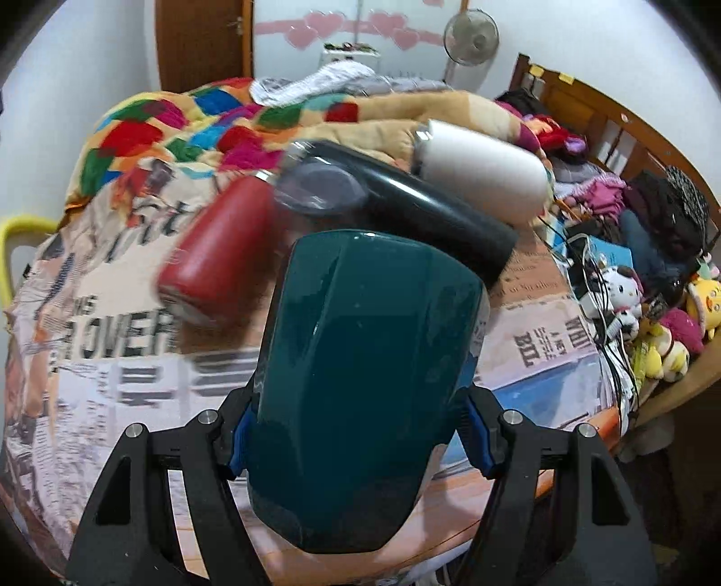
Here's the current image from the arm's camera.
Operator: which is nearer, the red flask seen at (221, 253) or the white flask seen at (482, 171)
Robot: The red flask
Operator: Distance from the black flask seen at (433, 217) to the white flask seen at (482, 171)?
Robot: 89 mm
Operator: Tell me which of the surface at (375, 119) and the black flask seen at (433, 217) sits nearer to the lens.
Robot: The black flask seen at (433, 217)
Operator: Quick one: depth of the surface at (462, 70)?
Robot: 1509 mm
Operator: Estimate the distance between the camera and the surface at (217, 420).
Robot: 70 mm
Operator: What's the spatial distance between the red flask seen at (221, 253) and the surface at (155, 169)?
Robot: 362 mm
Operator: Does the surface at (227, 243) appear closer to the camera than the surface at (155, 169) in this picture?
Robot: Yep
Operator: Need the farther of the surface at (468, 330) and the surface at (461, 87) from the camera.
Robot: The surface at (461, 87)
